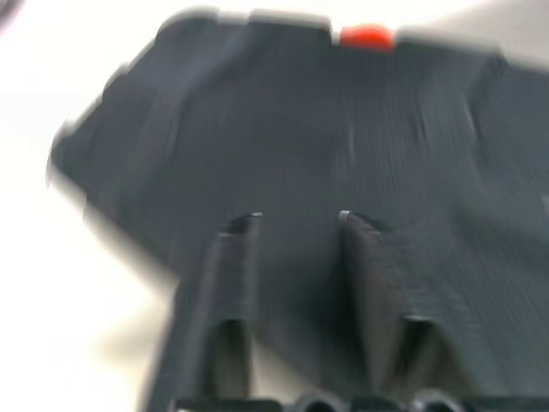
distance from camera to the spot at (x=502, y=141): 10.8 cm
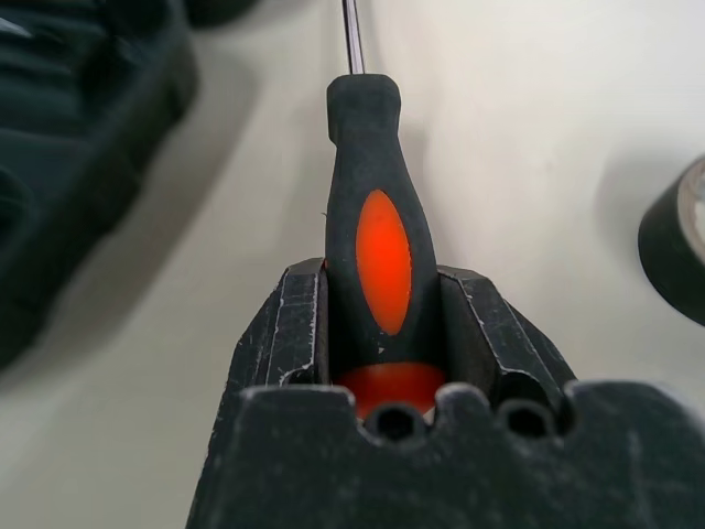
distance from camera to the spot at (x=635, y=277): 11.6 cm
